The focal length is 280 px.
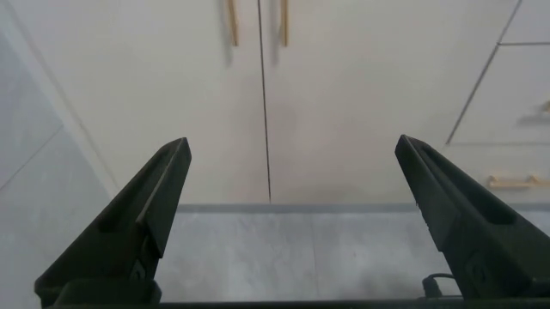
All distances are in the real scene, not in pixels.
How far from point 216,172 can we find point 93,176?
0.966 feet

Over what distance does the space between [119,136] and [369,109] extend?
1.625 ft

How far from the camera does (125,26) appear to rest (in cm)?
42.9

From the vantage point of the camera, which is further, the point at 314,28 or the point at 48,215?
the point at 48,215

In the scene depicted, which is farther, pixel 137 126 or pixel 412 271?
pixel 412 271

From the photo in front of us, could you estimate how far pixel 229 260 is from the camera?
2.458 ft

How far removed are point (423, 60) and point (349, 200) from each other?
1.179 feet

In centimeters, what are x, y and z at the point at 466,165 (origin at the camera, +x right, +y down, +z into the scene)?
(42.5, 1.9, 62.1)

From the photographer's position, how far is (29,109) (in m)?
0.489

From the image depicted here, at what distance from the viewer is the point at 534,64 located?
46.8 cm

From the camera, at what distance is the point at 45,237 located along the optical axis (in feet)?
1.760

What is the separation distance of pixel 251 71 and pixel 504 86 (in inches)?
17.65

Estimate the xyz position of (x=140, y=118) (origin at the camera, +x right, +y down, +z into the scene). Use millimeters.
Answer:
(-260, -74, 540)

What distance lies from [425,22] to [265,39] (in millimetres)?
245

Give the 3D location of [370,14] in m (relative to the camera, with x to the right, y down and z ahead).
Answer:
(0.142, -0.212, 0.416)

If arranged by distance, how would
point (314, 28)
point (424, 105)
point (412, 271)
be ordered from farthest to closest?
point (412, 271), point (424, 105), point (314, 28)

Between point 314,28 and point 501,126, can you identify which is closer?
point 314,28

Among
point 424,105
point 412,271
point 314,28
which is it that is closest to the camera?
point 314,28

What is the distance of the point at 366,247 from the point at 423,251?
0.154 m

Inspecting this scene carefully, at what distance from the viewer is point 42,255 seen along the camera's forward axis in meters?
0.535

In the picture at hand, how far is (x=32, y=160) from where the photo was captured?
1.624ft

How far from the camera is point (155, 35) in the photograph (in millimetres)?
436

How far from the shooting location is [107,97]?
0.511 m
